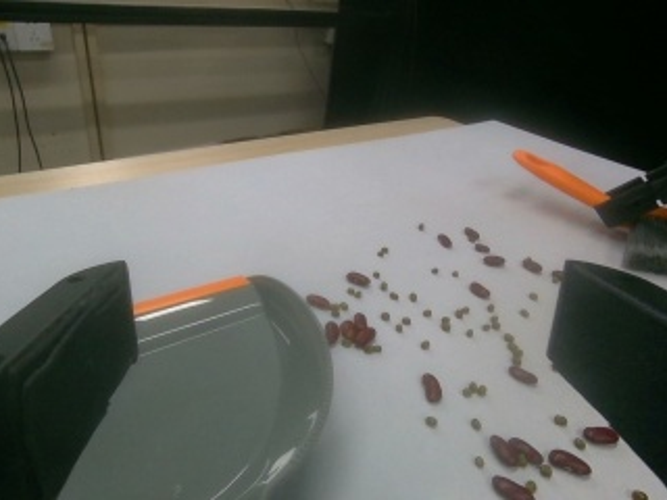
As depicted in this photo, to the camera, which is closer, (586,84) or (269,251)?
(269,251)

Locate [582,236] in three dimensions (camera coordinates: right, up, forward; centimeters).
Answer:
(21.3, 1.2, 40.6)

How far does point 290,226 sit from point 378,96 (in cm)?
131.0

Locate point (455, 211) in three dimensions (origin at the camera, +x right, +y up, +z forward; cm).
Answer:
(10.9, 3.5, 41.8)

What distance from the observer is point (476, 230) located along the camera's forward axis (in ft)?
1.284

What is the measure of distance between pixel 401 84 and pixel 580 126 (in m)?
0.711

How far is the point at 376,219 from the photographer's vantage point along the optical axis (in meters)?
0.386

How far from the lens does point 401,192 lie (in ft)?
1.443

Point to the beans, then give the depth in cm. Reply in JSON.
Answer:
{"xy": [467, 313], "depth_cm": 29.2}

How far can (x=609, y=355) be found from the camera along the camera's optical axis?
0.267ft

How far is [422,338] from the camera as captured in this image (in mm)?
267

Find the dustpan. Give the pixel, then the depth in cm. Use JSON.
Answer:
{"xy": [211, 384], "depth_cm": 21.3}

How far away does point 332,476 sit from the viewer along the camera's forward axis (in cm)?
18.6

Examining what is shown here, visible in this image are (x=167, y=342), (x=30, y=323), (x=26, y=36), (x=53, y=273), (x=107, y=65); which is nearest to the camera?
(x=30, y=323)

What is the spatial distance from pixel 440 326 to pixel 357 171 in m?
0.234

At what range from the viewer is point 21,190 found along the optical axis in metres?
0.388

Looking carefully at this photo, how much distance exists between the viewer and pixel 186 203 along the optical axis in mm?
366

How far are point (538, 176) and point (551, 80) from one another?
62.7 cm

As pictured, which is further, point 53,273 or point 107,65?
point 107,65
